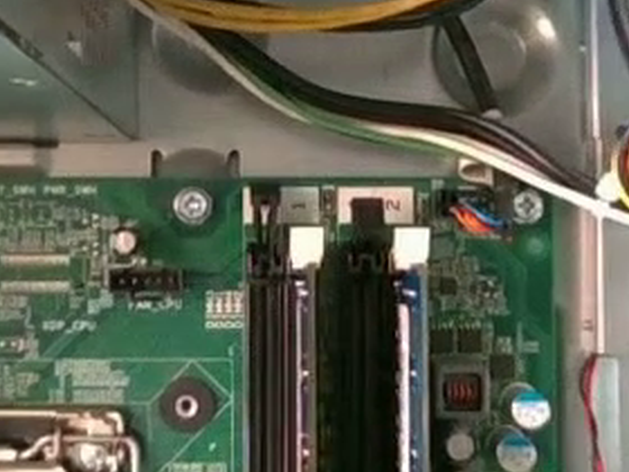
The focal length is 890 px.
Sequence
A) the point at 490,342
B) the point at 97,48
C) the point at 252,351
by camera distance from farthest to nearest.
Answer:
the point at 490,342, the point at 252,351, the point at 97,48

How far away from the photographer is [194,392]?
0.627ft

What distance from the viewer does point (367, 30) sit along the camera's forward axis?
6.86 inches

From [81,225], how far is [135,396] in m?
0.039

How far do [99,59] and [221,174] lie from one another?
53mm

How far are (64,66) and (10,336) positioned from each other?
8.6 cm

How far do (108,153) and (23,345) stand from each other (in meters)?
0.046

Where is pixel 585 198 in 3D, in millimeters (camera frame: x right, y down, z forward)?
(55, -8, 187)

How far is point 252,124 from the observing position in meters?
0.202

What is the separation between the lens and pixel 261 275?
0.178m

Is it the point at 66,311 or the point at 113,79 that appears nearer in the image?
the point at 113,79

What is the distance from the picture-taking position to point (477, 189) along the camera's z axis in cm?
19.4

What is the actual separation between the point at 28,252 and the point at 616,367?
136mm

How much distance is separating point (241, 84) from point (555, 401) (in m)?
0.098

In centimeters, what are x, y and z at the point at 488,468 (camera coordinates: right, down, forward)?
(3.6, 4.8, 18.8)

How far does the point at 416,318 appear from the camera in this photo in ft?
0.562

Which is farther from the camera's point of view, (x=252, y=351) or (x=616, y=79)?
(x=616, y=79)

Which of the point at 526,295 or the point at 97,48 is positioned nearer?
the point at 97,48

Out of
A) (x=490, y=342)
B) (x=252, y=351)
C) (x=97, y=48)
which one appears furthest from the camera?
(x=490, y=342)

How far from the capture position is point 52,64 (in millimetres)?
118

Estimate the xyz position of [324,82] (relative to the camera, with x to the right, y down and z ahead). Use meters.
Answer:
(0.002, -0.034, 0.199)

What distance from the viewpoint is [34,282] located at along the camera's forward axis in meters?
0.190

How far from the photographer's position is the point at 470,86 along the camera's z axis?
20.5cm
